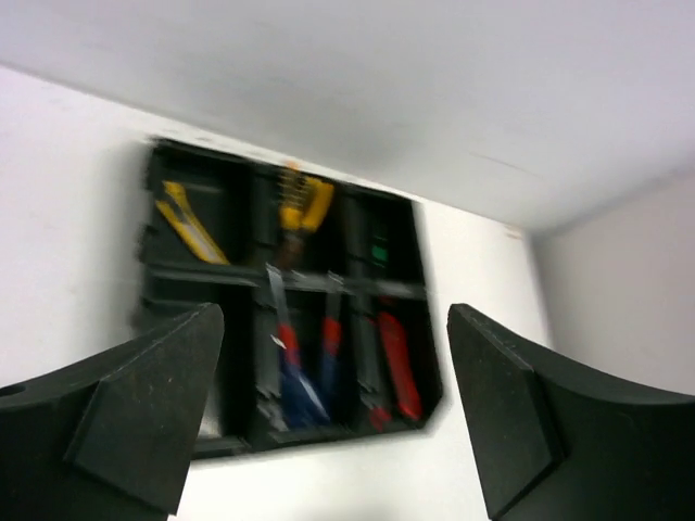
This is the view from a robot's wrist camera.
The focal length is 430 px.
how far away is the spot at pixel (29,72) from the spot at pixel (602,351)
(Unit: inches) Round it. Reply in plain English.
Straight line: 38 inches.
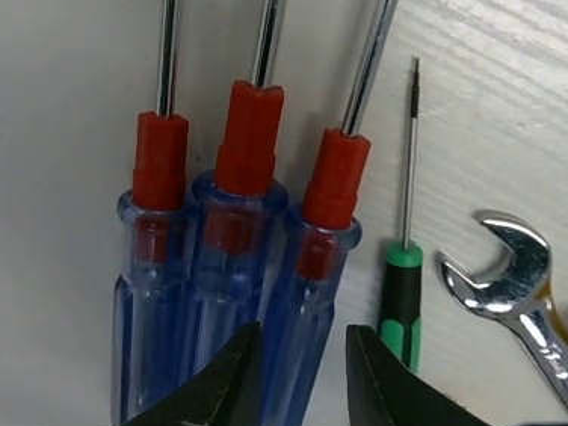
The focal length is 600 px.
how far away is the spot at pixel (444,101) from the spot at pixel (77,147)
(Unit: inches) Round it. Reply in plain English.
Straight line: 4 inches.
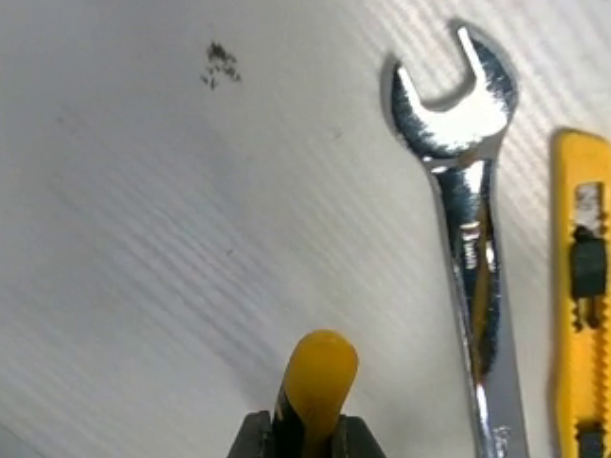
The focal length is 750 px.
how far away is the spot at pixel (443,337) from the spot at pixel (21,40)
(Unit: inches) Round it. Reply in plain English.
Straight line: 5 inches.
